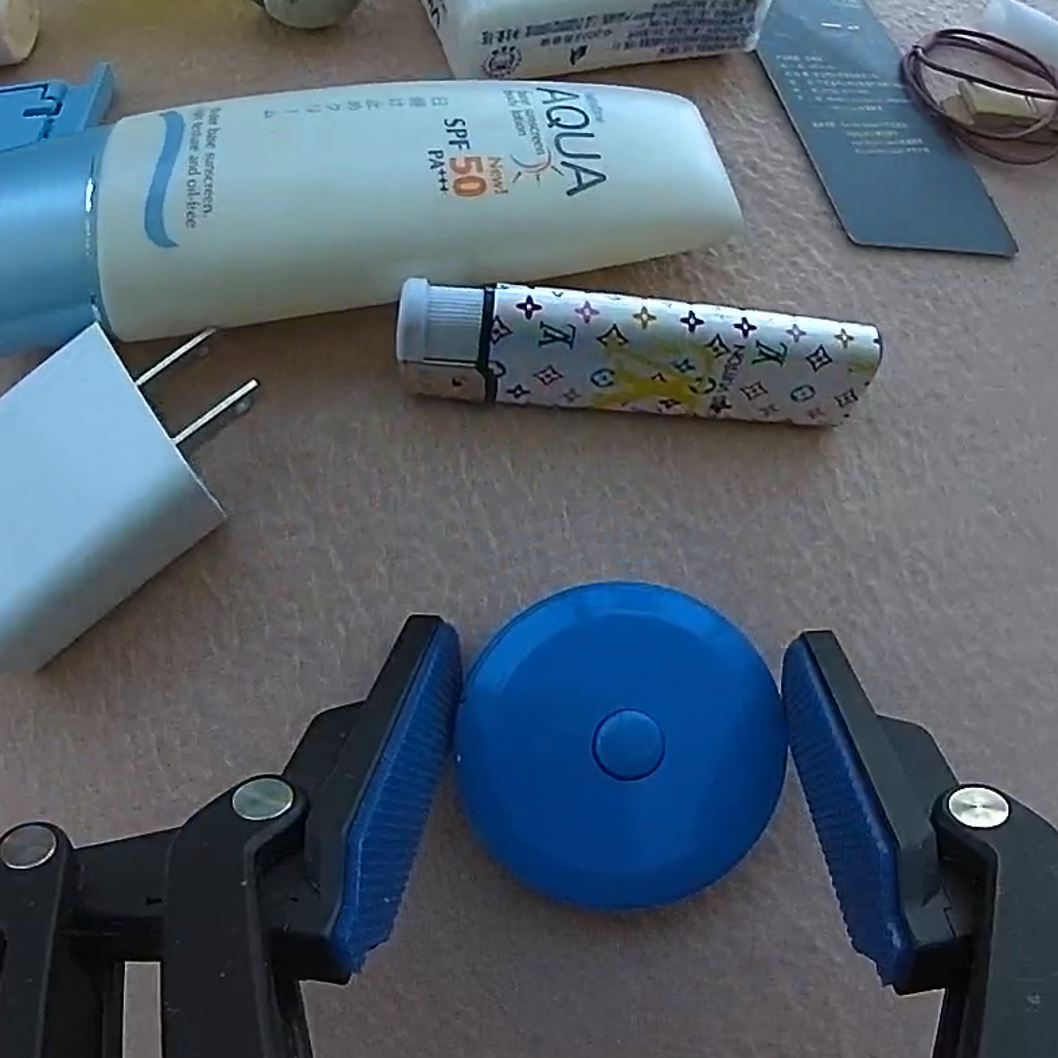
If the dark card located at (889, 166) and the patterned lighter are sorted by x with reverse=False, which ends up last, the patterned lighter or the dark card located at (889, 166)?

the dark card

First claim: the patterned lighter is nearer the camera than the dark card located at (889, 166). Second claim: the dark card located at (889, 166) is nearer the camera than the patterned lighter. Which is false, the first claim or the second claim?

the second claim

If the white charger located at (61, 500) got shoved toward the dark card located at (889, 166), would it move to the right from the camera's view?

yes

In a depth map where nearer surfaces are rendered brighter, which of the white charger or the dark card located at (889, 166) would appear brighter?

the white charger

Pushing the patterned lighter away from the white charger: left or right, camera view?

right

